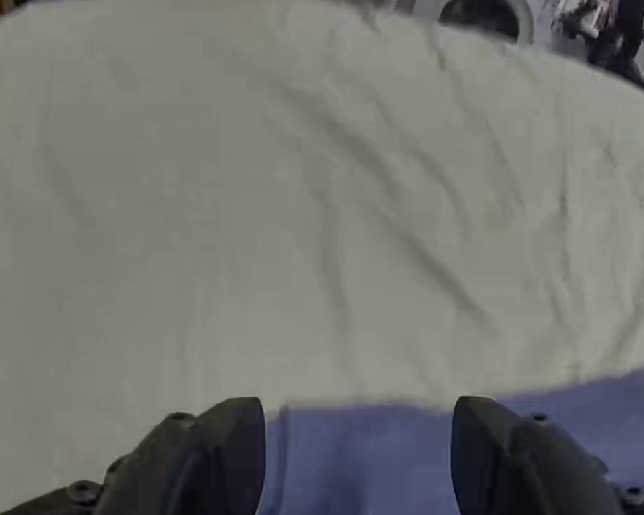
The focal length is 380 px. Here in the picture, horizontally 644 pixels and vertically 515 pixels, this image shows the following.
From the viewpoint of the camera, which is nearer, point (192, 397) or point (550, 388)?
point (192, 397)

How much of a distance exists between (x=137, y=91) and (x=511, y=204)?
1.332 ft

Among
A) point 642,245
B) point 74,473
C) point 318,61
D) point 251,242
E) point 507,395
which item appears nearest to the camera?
point 74,473

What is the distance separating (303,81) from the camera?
1.393ft

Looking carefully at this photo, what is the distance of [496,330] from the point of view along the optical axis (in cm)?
24.4

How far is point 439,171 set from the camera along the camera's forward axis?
34.4 cm

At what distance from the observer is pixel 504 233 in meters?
0.305

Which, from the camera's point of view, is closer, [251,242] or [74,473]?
[74,473]

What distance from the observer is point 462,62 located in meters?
0.584

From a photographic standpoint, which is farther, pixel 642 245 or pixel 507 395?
pixel 642 245

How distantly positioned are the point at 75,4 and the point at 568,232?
958 millimetres

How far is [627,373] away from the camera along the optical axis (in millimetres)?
225

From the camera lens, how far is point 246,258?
249 mm

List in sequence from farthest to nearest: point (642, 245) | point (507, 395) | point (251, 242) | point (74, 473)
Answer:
point (642, 245)
point (251, 242)
point (507, 395)
point (74, 473)

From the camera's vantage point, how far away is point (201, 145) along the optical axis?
0.314m

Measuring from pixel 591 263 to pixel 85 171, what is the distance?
0.456 meters

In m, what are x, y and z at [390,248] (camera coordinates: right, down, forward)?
(0.050, -0.006, 0.275)

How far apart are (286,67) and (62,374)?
16.48 inches

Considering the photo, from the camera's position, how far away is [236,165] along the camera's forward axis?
11.99 inches

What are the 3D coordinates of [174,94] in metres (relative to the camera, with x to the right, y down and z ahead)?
(-0.160, -0.171, 0.364)

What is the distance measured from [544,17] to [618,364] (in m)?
1.551

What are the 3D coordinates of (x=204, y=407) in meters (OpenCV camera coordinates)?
(-0.062, 0.079, 0.185)

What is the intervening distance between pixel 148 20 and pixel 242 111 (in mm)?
370
